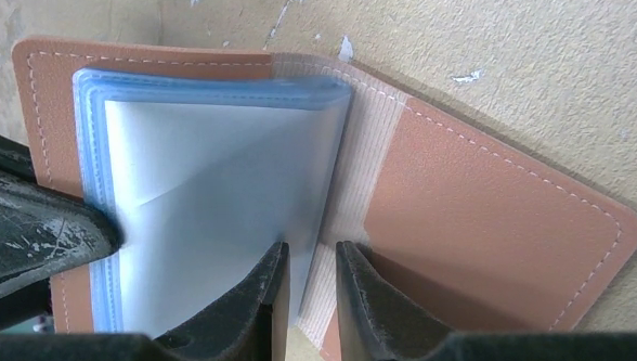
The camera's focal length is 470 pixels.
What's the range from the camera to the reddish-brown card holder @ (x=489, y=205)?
4.4 inches.

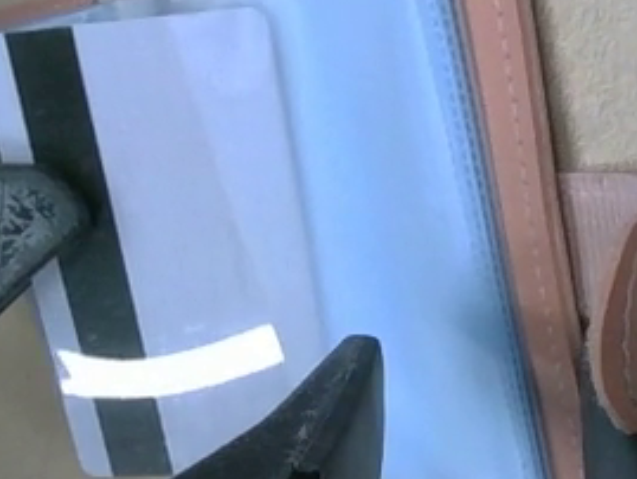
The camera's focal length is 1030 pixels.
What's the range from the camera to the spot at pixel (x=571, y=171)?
5.5 inches.

